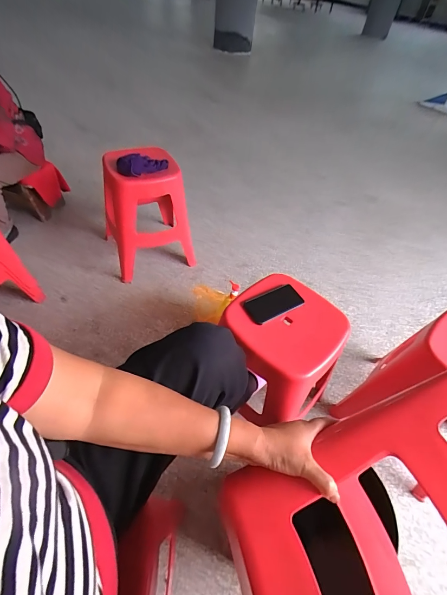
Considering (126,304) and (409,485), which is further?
(126,304)

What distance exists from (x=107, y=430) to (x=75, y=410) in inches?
1.85

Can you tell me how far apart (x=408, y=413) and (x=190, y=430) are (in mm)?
314

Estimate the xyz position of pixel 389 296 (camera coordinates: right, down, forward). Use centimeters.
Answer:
(80.6, -0.5, 150.8)

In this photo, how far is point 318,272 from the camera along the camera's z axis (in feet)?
5.221

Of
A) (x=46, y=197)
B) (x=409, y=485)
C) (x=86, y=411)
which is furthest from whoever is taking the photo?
(x=46, y=197)

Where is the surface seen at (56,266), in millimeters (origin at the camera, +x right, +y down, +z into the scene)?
(-809, -150, 1518)

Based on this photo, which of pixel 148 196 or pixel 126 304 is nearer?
pixel 148 196

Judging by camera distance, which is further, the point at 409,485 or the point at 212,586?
the point at 409,485

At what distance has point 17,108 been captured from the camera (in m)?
1.413

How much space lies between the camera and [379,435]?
1.417 feet

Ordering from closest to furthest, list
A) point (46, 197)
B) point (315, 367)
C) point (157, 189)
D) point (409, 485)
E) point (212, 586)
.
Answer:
1. point (315, 367)
2. point (212, 586)
3. point (409, 485)
4. point (157, 189)
5. point (46, 197)

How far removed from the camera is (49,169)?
1.626 metres

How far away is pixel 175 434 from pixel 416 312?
1449 millimetres

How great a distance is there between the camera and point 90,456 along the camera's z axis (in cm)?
42.7

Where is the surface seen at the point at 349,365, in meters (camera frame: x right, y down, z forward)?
(0.514, 0.276, 1.269)

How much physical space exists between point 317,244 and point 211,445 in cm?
158.1

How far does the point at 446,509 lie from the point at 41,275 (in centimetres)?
164.4

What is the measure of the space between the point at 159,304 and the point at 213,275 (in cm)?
31.9

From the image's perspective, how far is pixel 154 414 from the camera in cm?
36.8

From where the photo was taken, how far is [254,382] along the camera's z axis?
0.893 metres

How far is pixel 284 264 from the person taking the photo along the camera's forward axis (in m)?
1.608

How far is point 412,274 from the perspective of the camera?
1.634m
